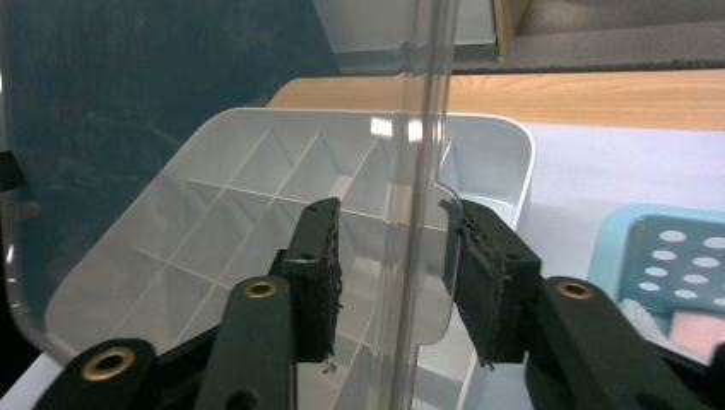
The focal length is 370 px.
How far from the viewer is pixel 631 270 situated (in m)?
0.189

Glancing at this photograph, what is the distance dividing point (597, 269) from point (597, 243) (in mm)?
13

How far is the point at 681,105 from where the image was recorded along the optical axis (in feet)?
1.011

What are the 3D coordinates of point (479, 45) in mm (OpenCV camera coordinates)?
(442, -598, 1373)

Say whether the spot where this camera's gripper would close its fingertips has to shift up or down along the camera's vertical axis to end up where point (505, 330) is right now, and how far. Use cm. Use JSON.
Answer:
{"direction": "down", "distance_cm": 1.7}

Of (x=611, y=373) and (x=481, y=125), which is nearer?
(x=611, y=373)

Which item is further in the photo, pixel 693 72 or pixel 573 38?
pixel 573 38

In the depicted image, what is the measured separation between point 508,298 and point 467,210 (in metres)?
0.030

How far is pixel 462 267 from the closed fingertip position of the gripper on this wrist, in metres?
0.026

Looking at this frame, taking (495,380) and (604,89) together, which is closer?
(495,380)

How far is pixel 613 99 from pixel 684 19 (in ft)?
4.090

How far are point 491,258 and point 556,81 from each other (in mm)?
369

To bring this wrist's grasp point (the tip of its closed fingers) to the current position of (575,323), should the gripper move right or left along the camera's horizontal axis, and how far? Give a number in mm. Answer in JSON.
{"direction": "right", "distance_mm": 26}

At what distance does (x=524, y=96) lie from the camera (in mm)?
379

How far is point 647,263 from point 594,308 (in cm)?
15.7

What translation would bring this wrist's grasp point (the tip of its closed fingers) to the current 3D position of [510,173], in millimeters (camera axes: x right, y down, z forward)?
(96, -31, 148)

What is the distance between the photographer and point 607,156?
0.283 m

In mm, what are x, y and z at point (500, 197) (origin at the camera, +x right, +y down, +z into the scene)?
(108, -7, 286)

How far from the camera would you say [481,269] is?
0.084m

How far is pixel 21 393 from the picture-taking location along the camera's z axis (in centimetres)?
33.7

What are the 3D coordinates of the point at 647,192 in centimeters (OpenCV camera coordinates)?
(19.9, -1.0, 25.5)

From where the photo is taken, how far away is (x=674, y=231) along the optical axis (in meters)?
0.162

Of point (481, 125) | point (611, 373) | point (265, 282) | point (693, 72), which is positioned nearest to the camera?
point (611, 373)

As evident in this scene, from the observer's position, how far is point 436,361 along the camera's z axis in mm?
231

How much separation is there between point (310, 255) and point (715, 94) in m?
0.389

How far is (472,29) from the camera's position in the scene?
52.73 inches

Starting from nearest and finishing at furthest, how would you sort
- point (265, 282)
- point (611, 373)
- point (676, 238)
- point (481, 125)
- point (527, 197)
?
point (611, 373), point (265, 282), point (676, 238), point (527, 197), point (481, 125)
